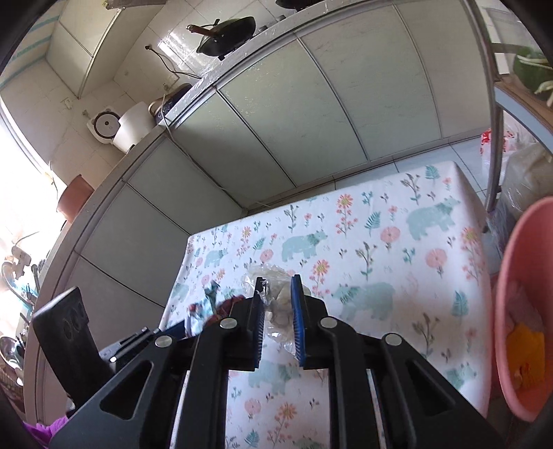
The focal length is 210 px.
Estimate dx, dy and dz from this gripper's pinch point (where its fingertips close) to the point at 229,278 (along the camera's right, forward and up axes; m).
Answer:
(-0.076, 0.190, -0.041)

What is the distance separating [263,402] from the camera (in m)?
0.169

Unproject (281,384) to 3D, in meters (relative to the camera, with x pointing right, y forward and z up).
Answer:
(0.003, 0.176, -0.161)

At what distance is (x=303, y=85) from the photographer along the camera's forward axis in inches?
26.79

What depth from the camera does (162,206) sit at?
83.8 centimetres

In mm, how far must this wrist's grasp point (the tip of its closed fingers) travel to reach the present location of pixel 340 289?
106

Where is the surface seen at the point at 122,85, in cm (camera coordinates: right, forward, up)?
(-129.2, 111.0, 118.5)

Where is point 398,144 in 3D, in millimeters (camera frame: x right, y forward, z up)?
(541, 795, 374)

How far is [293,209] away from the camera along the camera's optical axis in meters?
0.306

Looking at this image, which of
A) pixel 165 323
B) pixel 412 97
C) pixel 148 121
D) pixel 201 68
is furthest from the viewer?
pixel 201 68

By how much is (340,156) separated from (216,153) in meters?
0.601

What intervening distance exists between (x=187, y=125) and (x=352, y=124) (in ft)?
2.474

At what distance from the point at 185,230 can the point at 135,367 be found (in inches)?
37.22

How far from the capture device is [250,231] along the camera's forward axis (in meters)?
0.349

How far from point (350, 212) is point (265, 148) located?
79.2cm

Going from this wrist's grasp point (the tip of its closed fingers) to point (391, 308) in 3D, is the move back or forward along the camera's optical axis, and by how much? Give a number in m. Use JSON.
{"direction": "forward", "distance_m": 0.035}

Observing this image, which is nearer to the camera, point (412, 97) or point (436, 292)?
point (436, 292)

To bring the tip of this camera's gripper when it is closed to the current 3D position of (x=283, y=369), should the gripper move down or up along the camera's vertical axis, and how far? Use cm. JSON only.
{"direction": "down", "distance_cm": 11.0}

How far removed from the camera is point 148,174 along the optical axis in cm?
80.1

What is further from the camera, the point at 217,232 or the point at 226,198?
the point at 226,198

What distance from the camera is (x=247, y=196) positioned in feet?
3.971

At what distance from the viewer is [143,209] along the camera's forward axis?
2.467 ft

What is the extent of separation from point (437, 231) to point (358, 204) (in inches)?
4.05

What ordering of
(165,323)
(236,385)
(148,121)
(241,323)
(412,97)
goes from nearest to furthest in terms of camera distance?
(241,323) → (236,385) → (165,323) → (412,97) → (148,121)

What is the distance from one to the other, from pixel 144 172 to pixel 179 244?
36.3 centimetres

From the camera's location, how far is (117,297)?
0.564 meters

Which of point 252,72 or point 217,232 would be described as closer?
point 217,232
